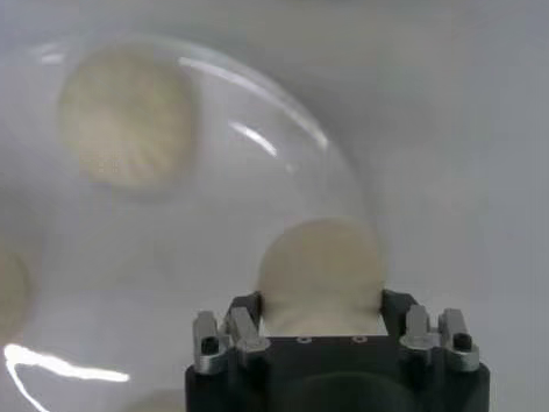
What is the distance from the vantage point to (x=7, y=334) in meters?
0.242

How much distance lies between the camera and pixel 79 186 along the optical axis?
254mm

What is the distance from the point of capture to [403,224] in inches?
11.90

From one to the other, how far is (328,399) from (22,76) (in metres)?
0.245

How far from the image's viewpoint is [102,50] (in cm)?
24.5

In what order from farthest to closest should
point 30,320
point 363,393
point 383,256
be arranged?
1. point 383,256
2. point 30,320
3. point 363,393

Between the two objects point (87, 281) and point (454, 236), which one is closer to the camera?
point (87, 281)

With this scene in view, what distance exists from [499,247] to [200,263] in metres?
0.251

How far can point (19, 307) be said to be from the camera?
24.3 cm

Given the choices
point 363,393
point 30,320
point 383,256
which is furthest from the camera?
point 383,256

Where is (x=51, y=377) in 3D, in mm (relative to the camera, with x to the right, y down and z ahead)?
(-138, 107, 246)

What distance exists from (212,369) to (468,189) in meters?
0.265

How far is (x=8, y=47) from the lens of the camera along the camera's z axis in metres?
0.258

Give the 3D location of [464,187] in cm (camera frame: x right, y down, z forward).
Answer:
(16.2, -1.5, 31.4)

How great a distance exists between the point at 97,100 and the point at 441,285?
0.286m

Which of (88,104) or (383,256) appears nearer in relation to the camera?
(88,104)

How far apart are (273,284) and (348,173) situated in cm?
9.5

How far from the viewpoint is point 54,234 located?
9.85 inches

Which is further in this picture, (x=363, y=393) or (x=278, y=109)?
(x=278, y=109)

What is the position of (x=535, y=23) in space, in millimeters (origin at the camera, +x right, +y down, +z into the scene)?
(242, -169, 337)

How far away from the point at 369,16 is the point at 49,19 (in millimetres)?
231

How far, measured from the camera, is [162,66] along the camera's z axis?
25.5 cm

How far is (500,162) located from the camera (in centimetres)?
32.2
